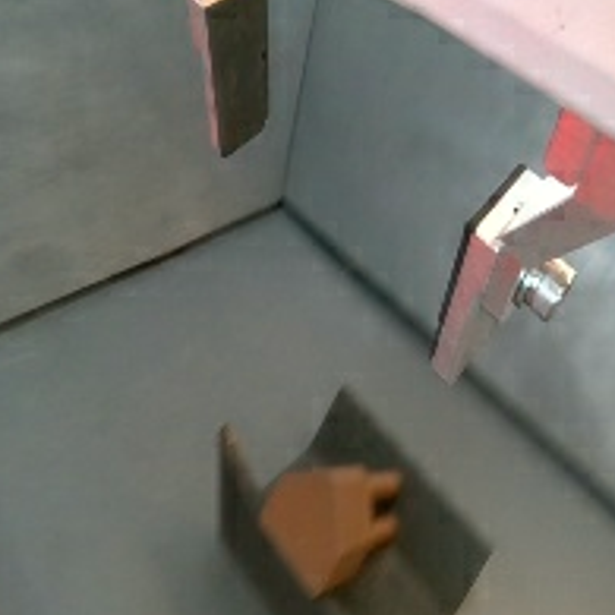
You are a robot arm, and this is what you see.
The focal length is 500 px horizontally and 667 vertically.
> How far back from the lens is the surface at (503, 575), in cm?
30.8 centimeters
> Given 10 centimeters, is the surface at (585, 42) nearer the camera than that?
Yes
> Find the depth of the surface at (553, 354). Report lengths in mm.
383 millimeters
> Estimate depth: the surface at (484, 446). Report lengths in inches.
14.6 inches
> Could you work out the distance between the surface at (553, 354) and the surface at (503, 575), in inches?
5.6 inches
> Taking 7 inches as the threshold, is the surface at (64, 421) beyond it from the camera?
Yes
